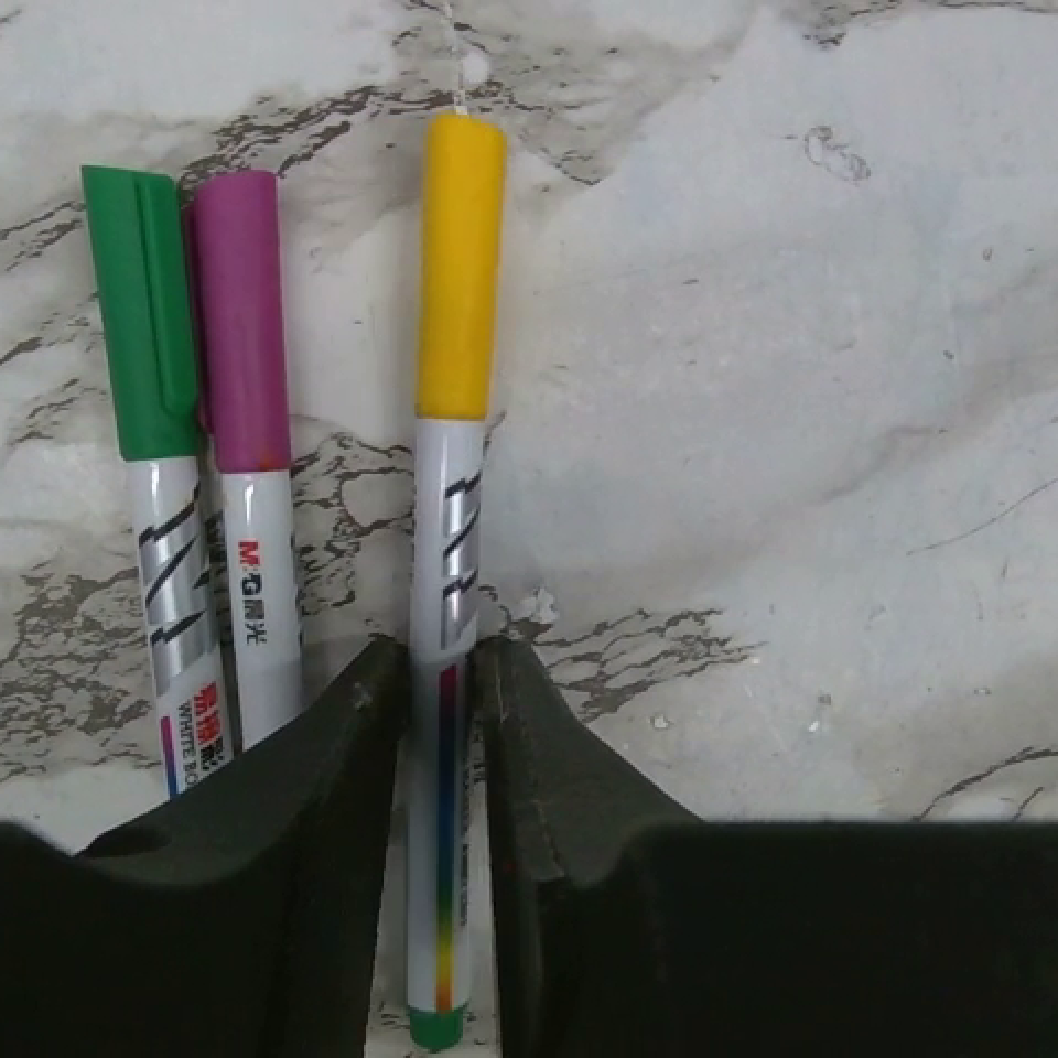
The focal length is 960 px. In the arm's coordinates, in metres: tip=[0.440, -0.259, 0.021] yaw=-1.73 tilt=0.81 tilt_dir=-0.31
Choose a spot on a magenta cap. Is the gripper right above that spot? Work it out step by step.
Magenta cap: at (236, 199)
Going straight down, the gripper lands at: (442, 659)
Gap right in the picture ≈ -0.030 m
Gap up in the picture ≈ 0.067 m
Picture right, in the arm's axes = (cos(yaw), sin(yaw)) = (cos(-1.73), sin(-1.73)) = (-0.159, -0.987)
Picture up, in the arm's axes = (-sin(yaw), cos(yaw)) = (0.987, -0.159)
Move = gap right × picture right + gap up × picture up = -0.030 × (-0.159, -0.987) + 0.067 × (0.987, -0.159) = (0.071, 0.019) m
Target = tip + move = (0.440, -0.259) + (0.071, 0.019) = (0.511, -0.240) m
Distance to move = √(0.071² + 0.019²) = 0.073 m
Lined up (within 0.02 m)? 0.073 ≥ 0.02, so no
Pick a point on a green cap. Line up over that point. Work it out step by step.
Green cap: at (133, 199)
Going straight down, the gripper lands at: (442, 659)
Gap right in the picture ≈ -0.044 m
Gap up in the picture ≈ 0.066 m
Picture right, in the arm's axes = (cos(yaw), sin(yaw)) = (cos(-1.73), sin(-1.73)) = (-0.159, -0.987)
Picture up, in the arm's axes = (-sin(yaw), cos(yaw)) = (0.987, -0.159)
Move = gap right × picture right + gap up × picture up = -0.044 × (-0.159, -0.987) + 0.066 × (0.987, -0.159) = (0.072, 0.033) m
Target = tip + move = (0.440, -0.259) + (0.072, 0.033) = (0.512, -0.226) m
Distance to move = √(0.072² + 0.033²) = 0.079 m
Lined up already (within 0.02 m)? 0.079 ≥ 0.02, so no
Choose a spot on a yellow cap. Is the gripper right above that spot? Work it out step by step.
Yellow cap: at (463, 170)
Going straight down, the gripper lands at: (442, 659)
Gap right in the picture ≈ 0.002 m
Gap up in the picture ≈ 0.072 m
Picture right, in the arm's axes = (cos(yaw), sin(yaw)) = (cos(-1.73), sin(-1.73)) = (-0.159, -0.987)
Picture up, in the arm's axes = (-sin(yaw), cos(yaw)) = (0.987, -0.159)
Move = gap right × picture right + gap up × picture up = 0.002 × (-0.159, -0.987) + 0.072 × (0.987, -0.159) = (0.071, -0.013) m
Target = tip + move = (0.440, -0.259) + (0.071, -0.013) = (0.511, -0.272) m
Distance to move = √(0.071² + (-0.013)²) = 0.072 m
Lined up (within 0.02 m)? 0.072 ≥ 0.02, so no
